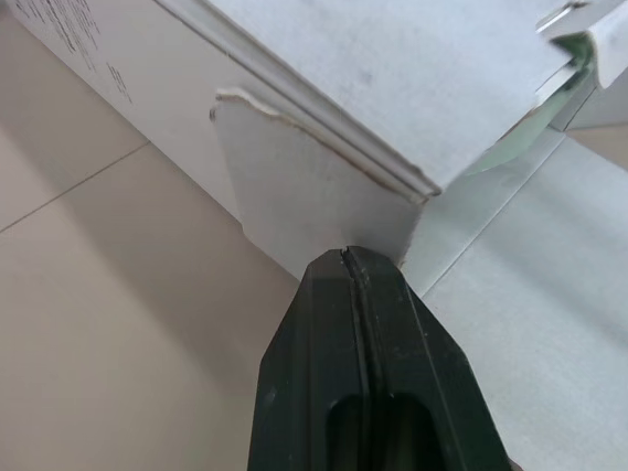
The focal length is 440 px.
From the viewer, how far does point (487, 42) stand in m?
0.092

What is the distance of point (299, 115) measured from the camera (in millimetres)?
84

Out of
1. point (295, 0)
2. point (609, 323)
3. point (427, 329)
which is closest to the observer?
point (427, 329)

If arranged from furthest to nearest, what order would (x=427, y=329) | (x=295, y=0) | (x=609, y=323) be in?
(x=609, y=323), (x=295, y=0), (x=427, y=329)

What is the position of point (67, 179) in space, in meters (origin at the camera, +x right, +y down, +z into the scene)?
(-0.102, -0.023, 0.181)

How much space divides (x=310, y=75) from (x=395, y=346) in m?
0.051

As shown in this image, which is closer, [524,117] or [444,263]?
[524,117]

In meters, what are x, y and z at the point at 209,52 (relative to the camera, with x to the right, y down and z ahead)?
(-0.022, -0.039, 0.093)

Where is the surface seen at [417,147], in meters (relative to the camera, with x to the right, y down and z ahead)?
(0.018, -0.015, 0.076)

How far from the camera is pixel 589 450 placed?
0.137m

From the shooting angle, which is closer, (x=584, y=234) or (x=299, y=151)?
(x=299, y=151)

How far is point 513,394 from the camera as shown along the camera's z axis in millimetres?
145

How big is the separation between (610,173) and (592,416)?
11.3 centimetres

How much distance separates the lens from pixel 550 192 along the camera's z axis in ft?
0.617

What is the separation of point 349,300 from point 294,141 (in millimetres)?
37

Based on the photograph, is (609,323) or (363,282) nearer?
(363,282)

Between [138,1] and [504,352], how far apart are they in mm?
154

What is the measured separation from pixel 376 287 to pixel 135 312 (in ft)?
0.373

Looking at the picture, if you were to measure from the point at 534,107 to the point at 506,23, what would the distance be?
25 mm

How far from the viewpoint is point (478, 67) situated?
0.089 meters

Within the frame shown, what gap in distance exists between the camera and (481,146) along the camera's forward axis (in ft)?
0.255

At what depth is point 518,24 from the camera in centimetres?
9.8

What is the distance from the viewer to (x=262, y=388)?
0.199 ft
